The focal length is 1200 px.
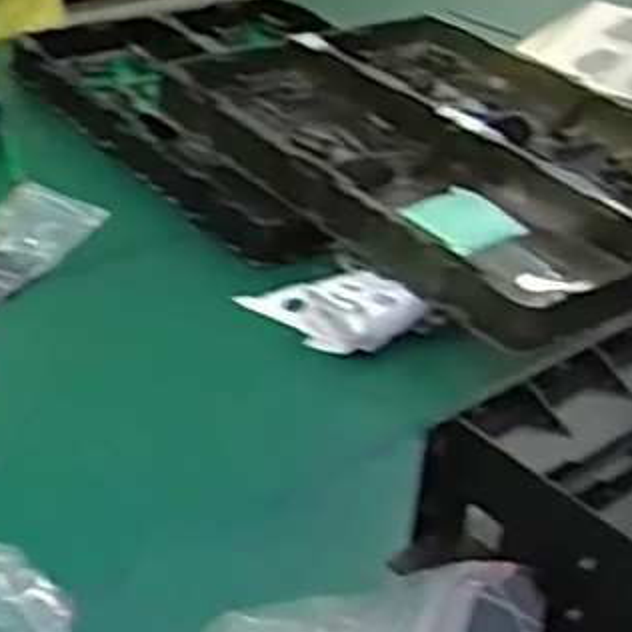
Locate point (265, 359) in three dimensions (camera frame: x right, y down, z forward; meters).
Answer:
(-0.038, 0.032, 0.880)

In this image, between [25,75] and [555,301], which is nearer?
[555,301]

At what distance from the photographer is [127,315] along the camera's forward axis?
0.92 meters

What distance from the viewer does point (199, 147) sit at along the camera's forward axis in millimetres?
1155

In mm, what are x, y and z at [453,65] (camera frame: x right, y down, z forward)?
(137, -251, 1222)

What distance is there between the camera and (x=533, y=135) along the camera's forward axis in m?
1.11

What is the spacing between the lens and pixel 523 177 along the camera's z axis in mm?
1026

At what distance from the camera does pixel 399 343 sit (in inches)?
34.83

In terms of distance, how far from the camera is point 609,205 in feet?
3.26

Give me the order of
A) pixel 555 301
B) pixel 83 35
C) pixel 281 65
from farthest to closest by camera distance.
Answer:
1. pixel 83 35
2. pixel 281 65
3. pixel 555 301

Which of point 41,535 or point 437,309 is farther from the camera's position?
point 437,309

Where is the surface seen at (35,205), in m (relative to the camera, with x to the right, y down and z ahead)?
(-0.230, -0.091, 0.981)

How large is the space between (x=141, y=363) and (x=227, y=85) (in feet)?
1.26

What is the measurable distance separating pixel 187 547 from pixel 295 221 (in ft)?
1.14

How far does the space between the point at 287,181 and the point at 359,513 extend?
1.204 feet

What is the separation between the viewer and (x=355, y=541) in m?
0.69

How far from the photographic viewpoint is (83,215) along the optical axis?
960 mm

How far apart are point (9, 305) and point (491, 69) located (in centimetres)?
55.9

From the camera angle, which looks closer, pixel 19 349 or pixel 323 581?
pixel 323 581

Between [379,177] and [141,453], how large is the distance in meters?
0.34

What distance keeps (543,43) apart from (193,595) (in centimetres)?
96.0

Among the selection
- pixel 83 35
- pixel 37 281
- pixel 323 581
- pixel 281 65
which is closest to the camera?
pixel 323 581

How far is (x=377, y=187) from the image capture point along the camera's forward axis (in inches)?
39.93
